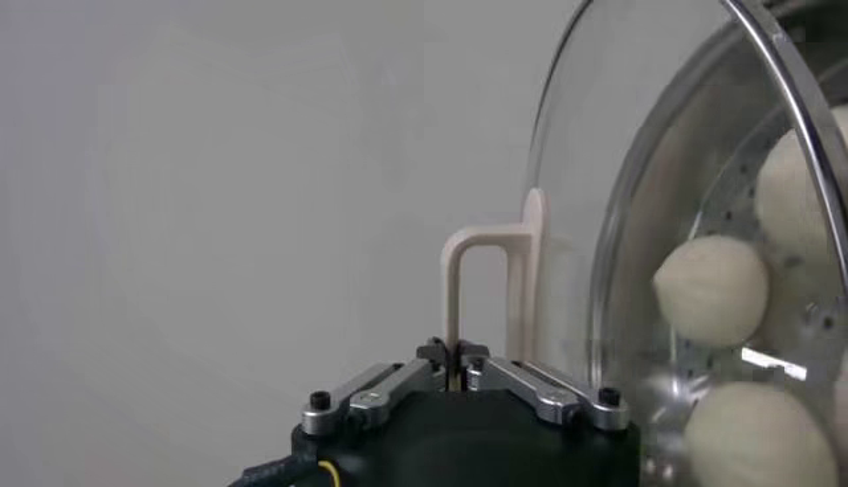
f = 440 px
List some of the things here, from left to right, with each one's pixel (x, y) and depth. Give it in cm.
1. white steamed bun: [712, 290], 27.4 cm
2. white steamed bun: [740, 434], 22.5 cm
3. white steamed bun: [787, 207], 21.1 cm

